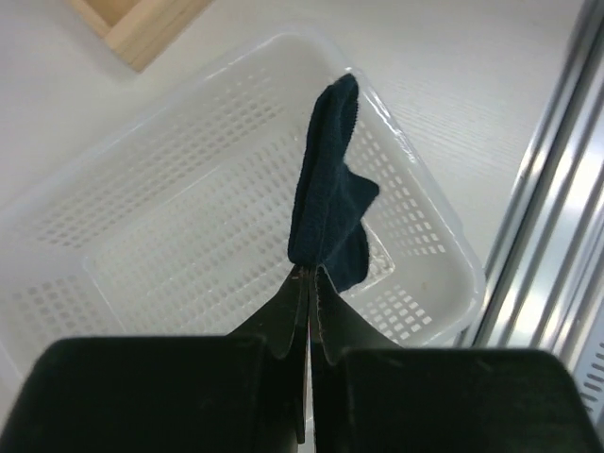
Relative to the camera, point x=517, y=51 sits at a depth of 0.372 m.
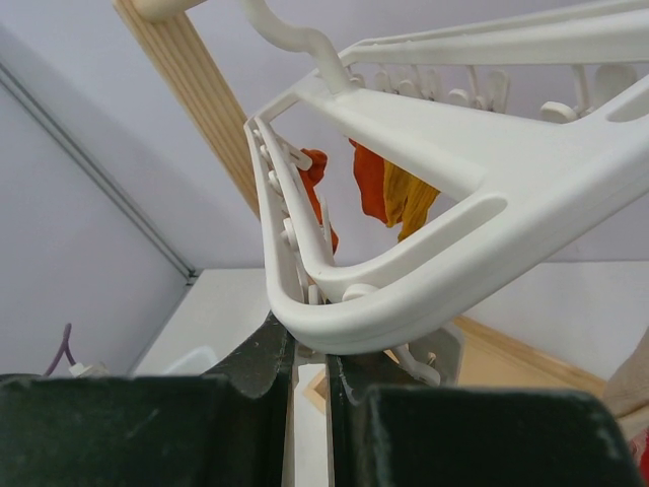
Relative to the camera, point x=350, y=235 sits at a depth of 0.785 m.
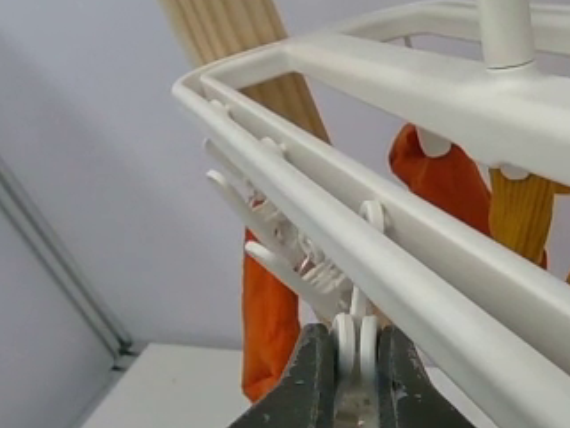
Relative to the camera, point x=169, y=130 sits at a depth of 0.744 m.
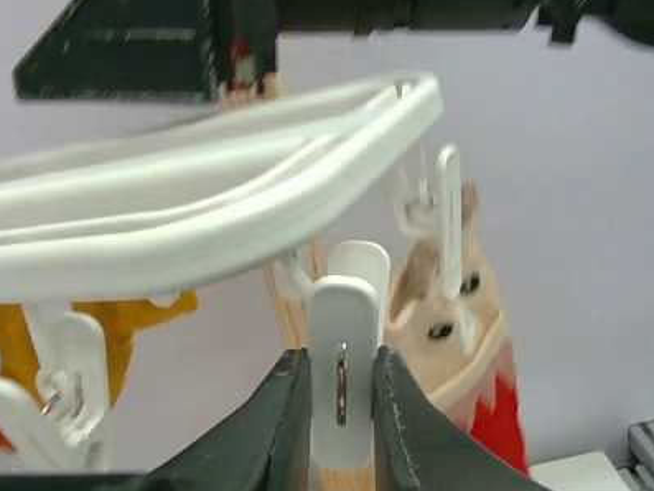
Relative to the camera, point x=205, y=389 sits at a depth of 0.644 m.
